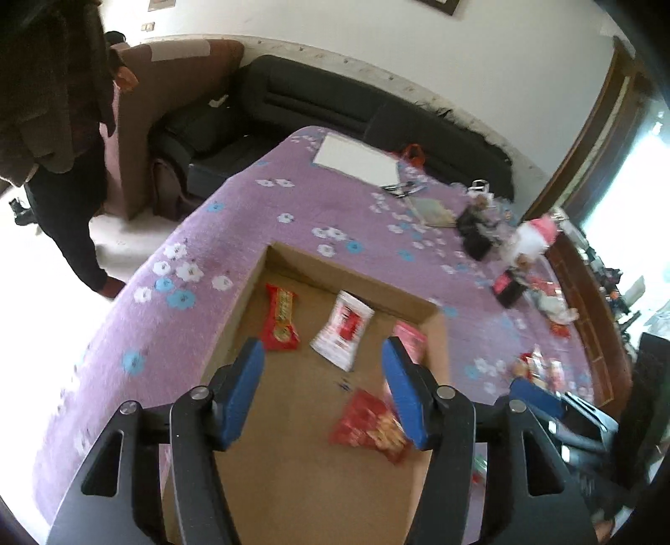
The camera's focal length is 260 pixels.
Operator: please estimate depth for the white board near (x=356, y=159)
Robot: 51.9 centimetres
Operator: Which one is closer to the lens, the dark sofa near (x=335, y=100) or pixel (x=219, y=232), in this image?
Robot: pixel (x=219, y=232)
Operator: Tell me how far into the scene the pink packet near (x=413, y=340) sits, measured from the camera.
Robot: 25.0 centimetres
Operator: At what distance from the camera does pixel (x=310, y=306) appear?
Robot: 25.2 centimetres
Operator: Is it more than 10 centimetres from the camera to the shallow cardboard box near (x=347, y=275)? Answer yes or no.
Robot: yes
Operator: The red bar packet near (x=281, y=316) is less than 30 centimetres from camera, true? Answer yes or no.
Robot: yes
